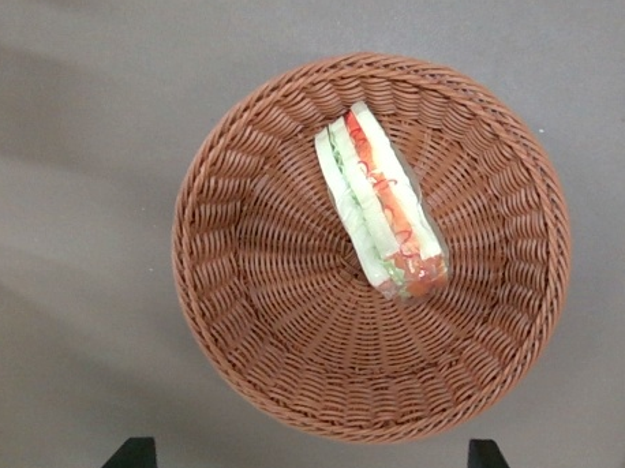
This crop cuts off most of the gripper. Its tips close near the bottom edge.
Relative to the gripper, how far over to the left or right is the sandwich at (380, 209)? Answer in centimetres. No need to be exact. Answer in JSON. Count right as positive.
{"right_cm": 3}
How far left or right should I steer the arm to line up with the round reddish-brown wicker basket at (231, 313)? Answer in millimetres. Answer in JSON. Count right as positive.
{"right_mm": -89}
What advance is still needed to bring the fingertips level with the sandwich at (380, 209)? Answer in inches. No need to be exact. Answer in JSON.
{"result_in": 7}
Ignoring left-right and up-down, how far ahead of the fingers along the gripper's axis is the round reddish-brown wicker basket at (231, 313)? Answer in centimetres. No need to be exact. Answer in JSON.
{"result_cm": 27}
